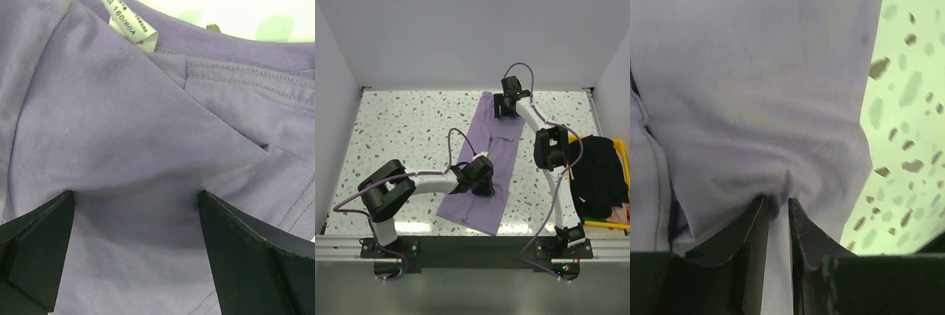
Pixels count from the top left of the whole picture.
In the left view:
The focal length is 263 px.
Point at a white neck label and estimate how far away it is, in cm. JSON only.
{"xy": [134, 27], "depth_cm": 12.9}
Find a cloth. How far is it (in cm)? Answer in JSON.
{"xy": [106, 120], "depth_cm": 13.4}
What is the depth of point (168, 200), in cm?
14.8
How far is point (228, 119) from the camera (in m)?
0.13
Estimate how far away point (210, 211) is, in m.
0.12
